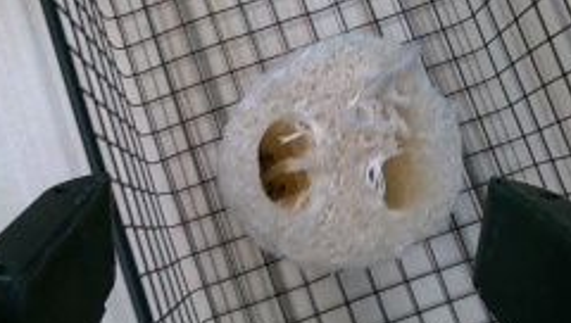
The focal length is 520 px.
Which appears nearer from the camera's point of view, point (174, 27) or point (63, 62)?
point (63, 62)

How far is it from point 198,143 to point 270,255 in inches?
2.14

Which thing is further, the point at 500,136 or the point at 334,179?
the point at 500,136

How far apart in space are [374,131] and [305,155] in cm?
1.8

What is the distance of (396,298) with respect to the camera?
0.208 m

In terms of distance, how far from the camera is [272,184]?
0.139m

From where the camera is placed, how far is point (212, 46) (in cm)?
21.8

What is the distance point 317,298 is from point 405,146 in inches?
3.72

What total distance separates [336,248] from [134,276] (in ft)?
0.172

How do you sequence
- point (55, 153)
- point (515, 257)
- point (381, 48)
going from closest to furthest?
point (515, 257)
point (381, 48)
point (55, 153)

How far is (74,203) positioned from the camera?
0.082 meters

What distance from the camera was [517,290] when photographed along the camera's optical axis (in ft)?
0.292

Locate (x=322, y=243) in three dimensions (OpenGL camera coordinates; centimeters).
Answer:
(0.9, -2.1, -13.5)

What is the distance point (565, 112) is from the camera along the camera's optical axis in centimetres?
22.1

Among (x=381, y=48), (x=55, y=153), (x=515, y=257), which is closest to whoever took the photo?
(x=515, y=257)

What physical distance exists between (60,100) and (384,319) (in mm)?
160

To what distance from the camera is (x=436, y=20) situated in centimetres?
22.3

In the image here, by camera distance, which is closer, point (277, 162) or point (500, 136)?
point (277, 162)

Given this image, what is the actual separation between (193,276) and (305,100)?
0.106 metres

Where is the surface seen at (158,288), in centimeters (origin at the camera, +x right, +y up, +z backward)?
(-5.2, -5.1, -20.5)

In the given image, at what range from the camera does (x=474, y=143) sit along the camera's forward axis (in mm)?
218

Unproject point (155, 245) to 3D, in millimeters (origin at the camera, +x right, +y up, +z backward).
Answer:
(-53, -35, -207)

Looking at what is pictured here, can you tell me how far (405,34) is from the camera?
0.222m
